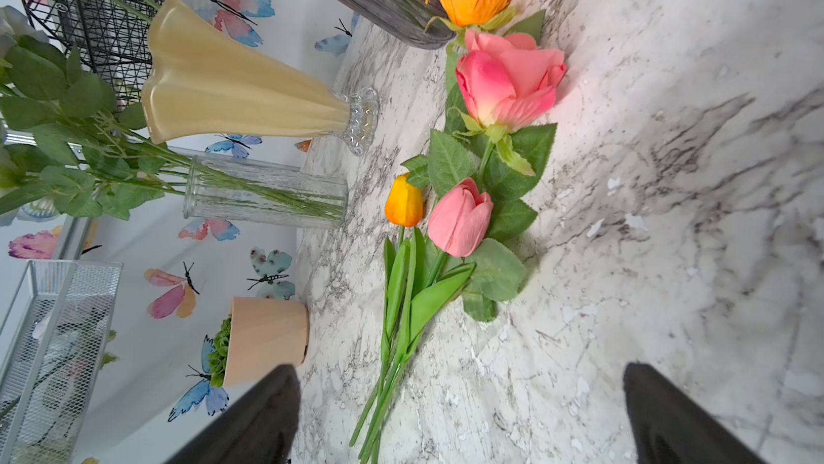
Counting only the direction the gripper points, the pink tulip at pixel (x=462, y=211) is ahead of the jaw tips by 11.9cm.
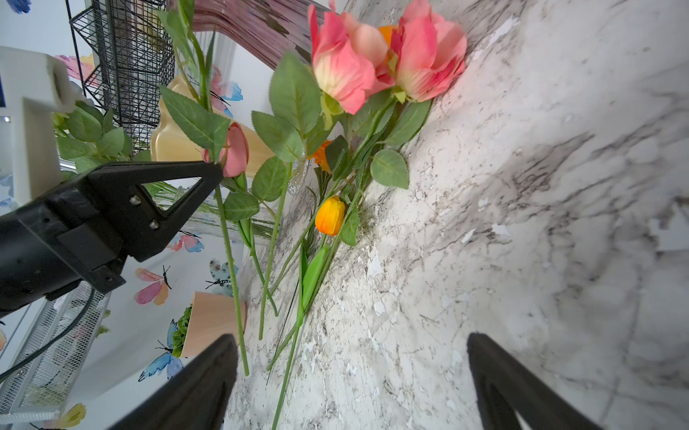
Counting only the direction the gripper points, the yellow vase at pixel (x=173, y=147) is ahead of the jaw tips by 28.0cm.
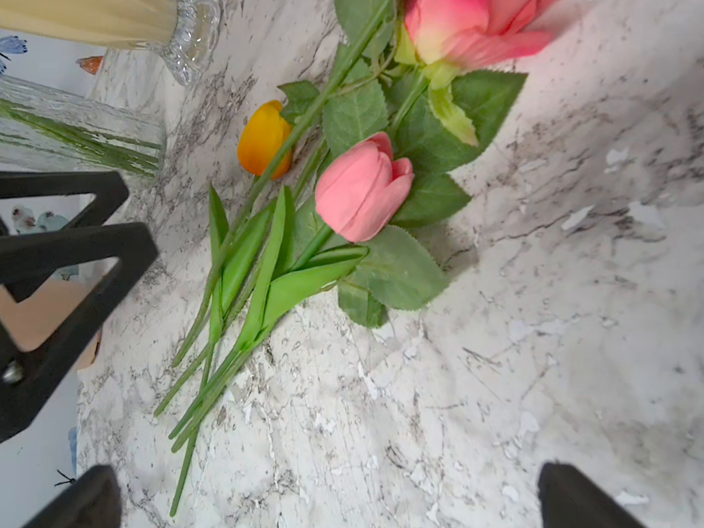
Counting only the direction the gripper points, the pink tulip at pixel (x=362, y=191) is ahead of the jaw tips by 11.7cm.
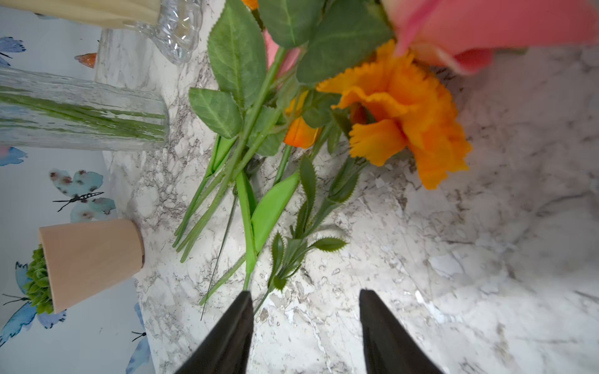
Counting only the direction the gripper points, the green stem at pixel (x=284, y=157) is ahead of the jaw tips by 8.8cm.
